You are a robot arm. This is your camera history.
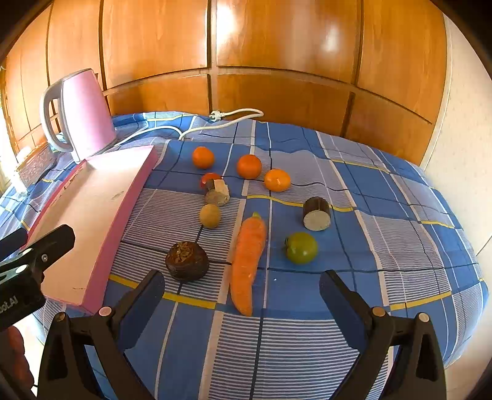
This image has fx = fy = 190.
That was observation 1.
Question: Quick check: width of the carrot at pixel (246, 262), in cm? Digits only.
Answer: 2.4

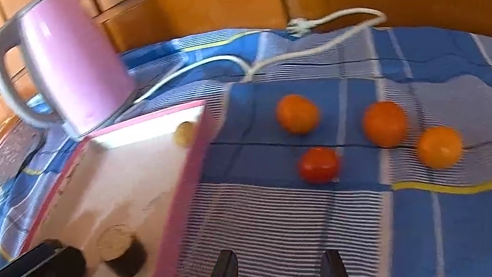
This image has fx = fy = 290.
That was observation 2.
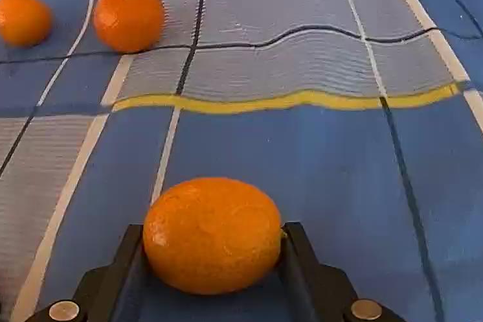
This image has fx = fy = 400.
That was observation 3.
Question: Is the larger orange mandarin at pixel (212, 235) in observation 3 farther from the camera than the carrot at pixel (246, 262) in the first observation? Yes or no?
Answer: No.

